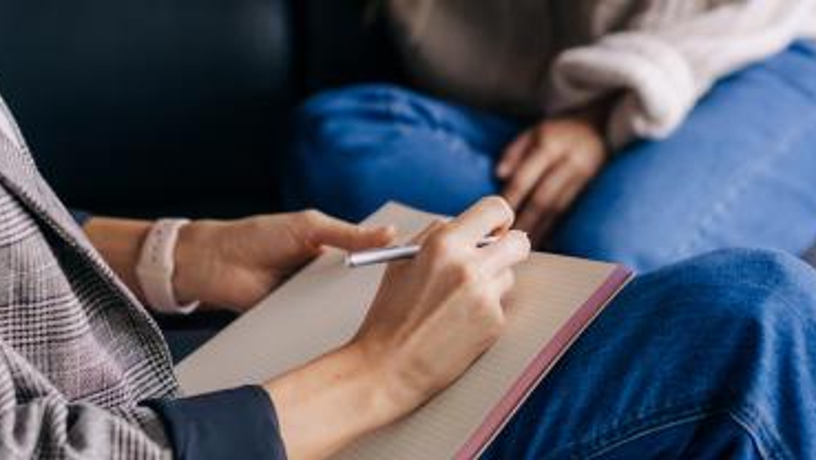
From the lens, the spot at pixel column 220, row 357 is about 1.63 meters away.
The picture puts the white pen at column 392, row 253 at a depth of 1.56 meters.
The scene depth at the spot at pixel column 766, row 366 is 1.48 meters.
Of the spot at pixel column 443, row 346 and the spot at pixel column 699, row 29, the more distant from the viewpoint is the spot at pixel column 699, row 29.
